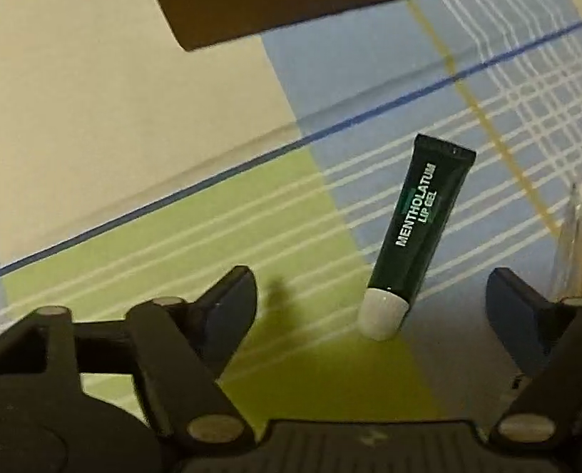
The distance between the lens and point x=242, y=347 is 19 cm.
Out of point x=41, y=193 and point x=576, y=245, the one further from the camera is point x=41, y=193.
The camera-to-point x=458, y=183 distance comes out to 20 cm.
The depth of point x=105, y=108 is 23 cm.
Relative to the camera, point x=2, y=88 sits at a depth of 24 cm.
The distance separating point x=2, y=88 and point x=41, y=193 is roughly 7 cm.
